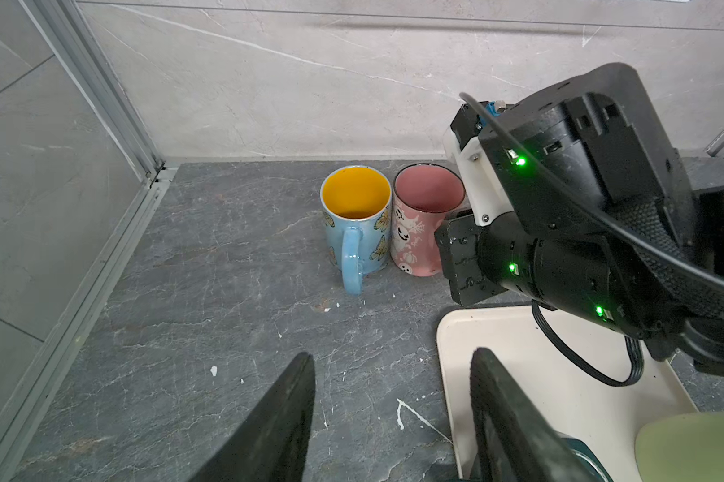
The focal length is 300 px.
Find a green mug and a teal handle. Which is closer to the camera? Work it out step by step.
Green mug: at (703, 447), depth ≈ 25.0 cm
Teal handle: at (350, 262), depth ≈ 31.6 cm
Compare the depths: 25.0 < 31.6
Closer to the camera: green mug
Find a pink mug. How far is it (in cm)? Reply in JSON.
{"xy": [428, 187], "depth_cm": 39.1}
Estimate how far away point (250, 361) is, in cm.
33.4
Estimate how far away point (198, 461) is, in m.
0.277
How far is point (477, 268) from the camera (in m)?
0.240
